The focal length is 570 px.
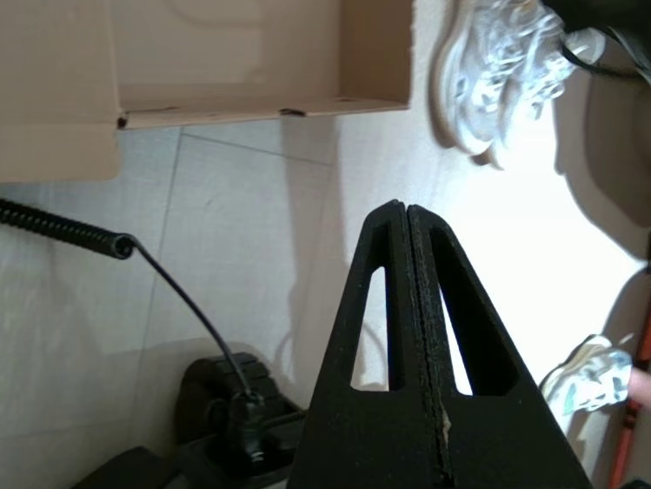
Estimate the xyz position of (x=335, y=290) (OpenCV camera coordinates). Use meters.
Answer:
(0.014, 0.063, 0.779)

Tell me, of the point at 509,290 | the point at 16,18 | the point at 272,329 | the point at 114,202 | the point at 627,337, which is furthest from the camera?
the point at 627,337

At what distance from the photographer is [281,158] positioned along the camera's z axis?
67.8 cm

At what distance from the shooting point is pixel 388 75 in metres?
0.624

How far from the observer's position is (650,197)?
1.365 m

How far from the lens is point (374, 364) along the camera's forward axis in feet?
2.822

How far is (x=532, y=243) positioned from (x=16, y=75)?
905 mm

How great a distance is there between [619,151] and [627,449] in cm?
91.7

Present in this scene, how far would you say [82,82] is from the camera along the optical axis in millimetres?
455

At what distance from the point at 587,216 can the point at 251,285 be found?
2.711ft

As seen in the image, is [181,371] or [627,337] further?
[627,337]

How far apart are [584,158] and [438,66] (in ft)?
1.678

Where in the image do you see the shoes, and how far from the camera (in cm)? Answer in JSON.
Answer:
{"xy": [495, 74], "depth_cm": 78.2}

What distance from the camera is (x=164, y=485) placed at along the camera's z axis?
44.4 cm

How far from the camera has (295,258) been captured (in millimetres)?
727

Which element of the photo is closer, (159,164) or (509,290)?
(159,164)

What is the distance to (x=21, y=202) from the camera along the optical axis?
53.1 cm

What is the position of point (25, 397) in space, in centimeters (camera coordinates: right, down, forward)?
(-29.8, 15.2, 57.7)
